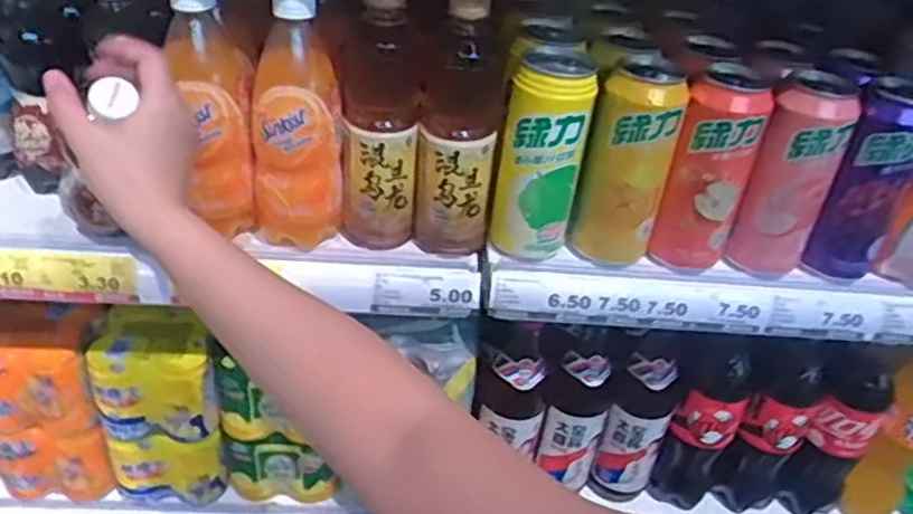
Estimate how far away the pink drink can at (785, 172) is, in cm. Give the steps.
Opposite edges: (832, 74), (751, 274)
Physical size ~ 17.2 cm
Apparent size = sqrt((832 - 751)**2 + (274 - 74)**2) = 216 px
Focal length ~ 780 px
Distance from the camera = focal length * physical size / apparent size = 780 * 17.2 / 216 = 62.1 cm
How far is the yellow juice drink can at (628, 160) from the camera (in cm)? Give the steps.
Opposite edges: (654, 55), (597, 263)
Physical size ~ 17.3 cm
Apparent size = sqrt((654 - 597)**2 + (263 - 55)**2) = 216 px
Distance from the camera = focal length * physical size / apparent size = 780 * 17.3 / 216 = 62.5 cm
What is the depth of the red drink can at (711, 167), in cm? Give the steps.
Opposite edges: (742, 64), (672, 269)
Physical size ~ 17.6 cm
Apparent size = sqrt((742 - 672)**2 + (269 - 64)**2) = 217 px
Distance from the camera = focal length * physical size / apparent size = 780 * 17.6 / 217 = 63.3 cm
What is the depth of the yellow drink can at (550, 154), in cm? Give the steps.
Opposite edges: (562, 49), (519, 259)
Physical size ~ 17.3 cm
Apparent size = sqrt((562 - 519)**2 + (259 - 49)**2) = 214 px
Distance from the camera = focal length * physical size / apparent size = 780 * 17.3 / 214 = 63.1 cm
